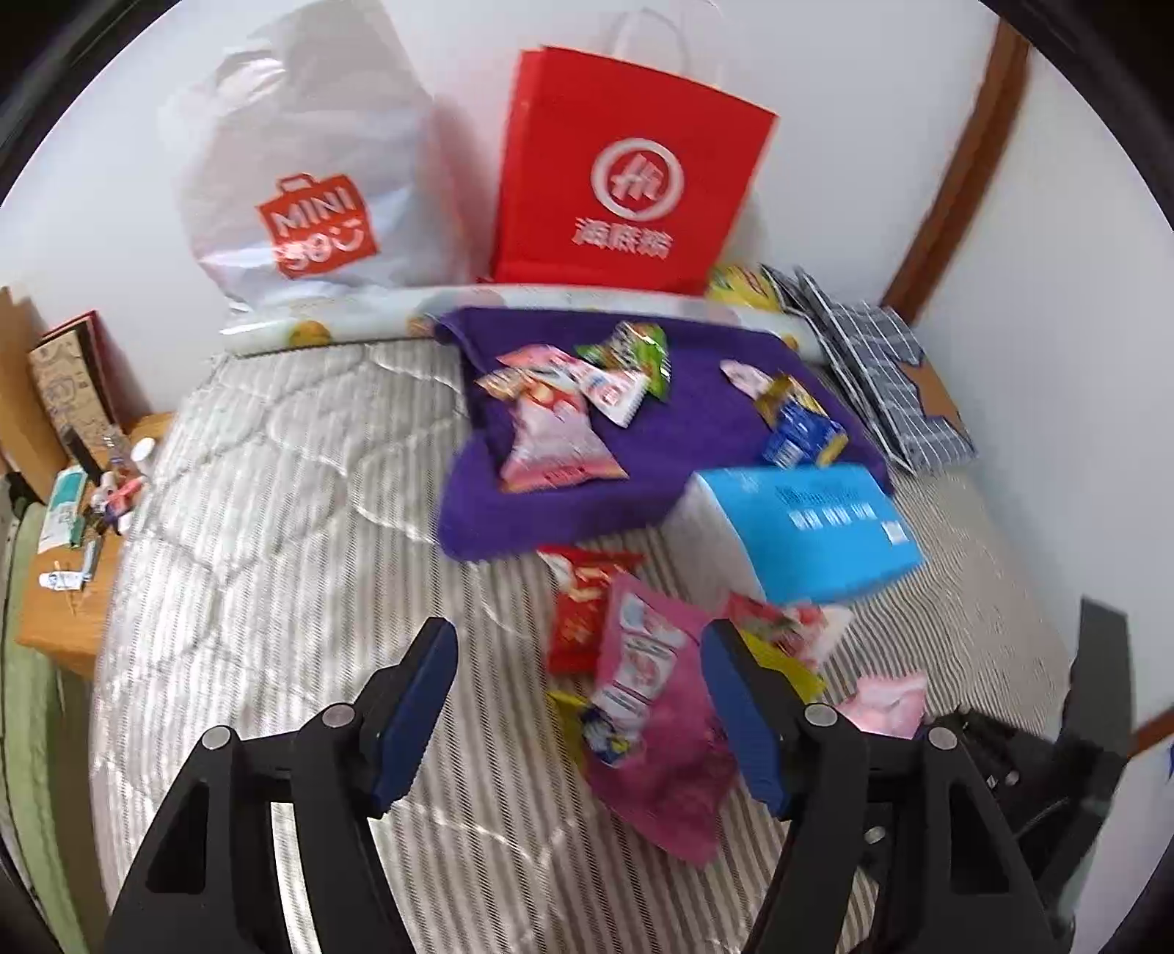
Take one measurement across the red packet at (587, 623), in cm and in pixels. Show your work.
True size: about 6.3 cm
Edges: (585, 674), (590, 550)
Size in pixels = sqrt((590 - 585)^2 + (674 - 550)^2) = 124 px
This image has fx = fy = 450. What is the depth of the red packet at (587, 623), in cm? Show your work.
Distance = focal length * true size / size in pixels = 450 * 6.3 / 124 = 22.9 cm
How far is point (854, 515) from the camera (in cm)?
23.5
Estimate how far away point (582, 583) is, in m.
0.213
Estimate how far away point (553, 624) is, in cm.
22.0
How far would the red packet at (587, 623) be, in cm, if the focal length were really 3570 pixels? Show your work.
Distance = focal length * true size / size in pixels = 3570 * 6.3 / 124 = 181.4 cm
